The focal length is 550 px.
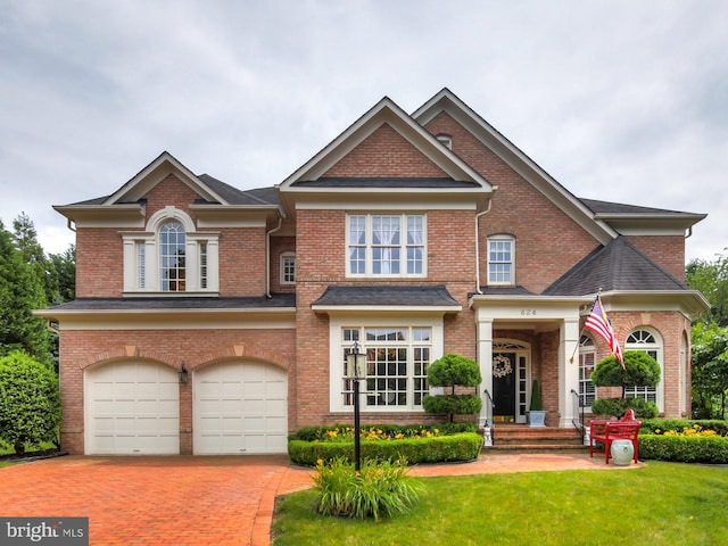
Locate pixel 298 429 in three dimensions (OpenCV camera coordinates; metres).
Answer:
(-1.64, 3.93, 13.84)

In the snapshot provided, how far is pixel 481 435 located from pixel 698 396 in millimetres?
10706

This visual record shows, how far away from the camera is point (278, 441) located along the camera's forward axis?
15.2m

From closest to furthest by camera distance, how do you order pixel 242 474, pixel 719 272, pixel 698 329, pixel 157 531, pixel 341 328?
pixel 157 531 < pixel 242 474 < pixel 341 328 < pixel 698 329 < pixel 719 272

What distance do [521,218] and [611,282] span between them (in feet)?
12.7

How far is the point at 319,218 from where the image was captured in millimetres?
14805

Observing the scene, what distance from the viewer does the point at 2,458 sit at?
1421 centimetres

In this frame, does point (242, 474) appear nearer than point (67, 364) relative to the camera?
Yes

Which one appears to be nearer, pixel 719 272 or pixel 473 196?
pixel 473 196

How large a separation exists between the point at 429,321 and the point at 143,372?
26.5ft

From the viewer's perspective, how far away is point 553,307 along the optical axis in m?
14.5

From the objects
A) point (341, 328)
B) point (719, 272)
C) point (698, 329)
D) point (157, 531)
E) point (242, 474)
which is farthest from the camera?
point (719, 272)

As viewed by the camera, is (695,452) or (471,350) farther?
(471,350)

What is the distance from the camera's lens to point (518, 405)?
16.8 m

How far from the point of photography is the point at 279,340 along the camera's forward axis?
49.8ft

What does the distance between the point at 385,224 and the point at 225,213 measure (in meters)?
4.80

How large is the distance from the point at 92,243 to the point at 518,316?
12.4 metres

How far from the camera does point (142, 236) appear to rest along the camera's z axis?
638 inches

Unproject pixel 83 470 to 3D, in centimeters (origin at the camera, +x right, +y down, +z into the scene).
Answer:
(-637, 448, 1250)

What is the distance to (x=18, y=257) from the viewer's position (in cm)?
2770

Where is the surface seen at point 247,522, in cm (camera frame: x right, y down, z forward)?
(-170, 365, 804)

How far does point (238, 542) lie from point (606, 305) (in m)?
11.2

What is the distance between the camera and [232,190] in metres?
17.5
